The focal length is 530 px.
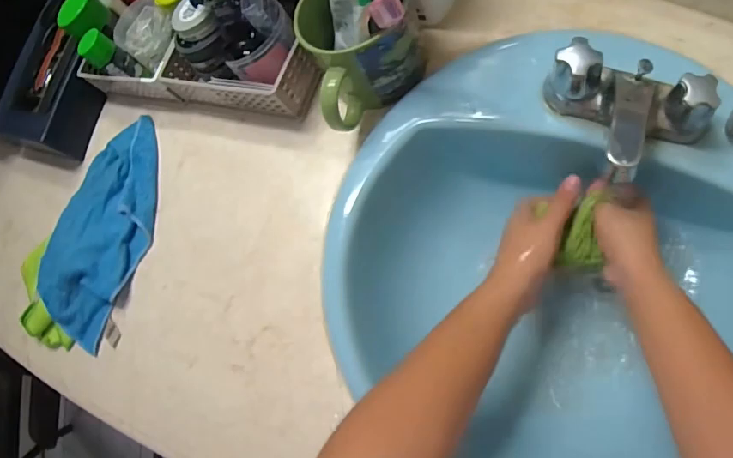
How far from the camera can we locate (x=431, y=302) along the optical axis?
0.520 metres

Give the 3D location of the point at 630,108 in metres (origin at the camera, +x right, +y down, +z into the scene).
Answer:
(0.198, -0.099, 0.366)

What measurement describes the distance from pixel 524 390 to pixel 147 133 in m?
0.526

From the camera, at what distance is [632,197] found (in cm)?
39.7

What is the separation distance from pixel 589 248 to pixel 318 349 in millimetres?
263

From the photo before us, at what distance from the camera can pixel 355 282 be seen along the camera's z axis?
48.1 centimetres

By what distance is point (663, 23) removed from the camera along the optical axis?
17.78 inches

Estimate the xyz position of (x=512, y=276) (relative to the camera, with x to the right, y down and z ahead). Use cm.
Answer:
(11.5, 3.7, 40.3)

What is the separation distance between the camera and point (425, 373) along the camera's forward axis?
0.344 m

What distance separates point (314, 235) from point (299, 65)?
0.166m

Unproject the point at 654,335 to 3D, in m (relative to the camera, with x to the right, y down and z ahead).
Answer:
(0.209, 0.079, 0.339)

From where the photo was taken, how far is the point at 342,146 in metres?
0.520

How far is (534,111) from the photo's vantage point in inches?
17.47

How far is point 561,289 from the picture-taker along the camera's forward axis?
52.3 cm

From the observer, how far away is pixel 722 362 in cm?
29.8
